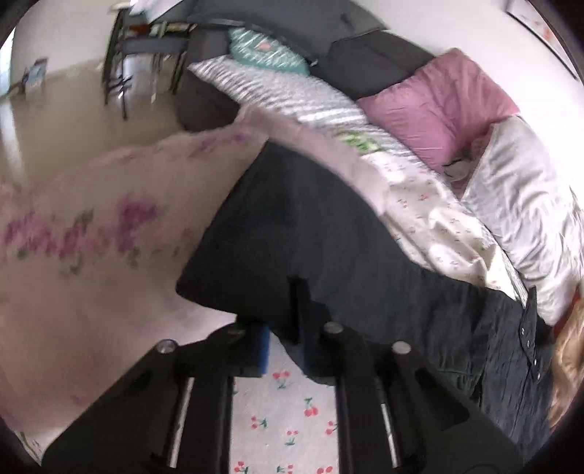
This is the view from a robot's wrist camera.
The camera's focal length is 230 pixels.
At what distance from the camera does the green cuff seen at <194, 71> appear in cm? Not visible
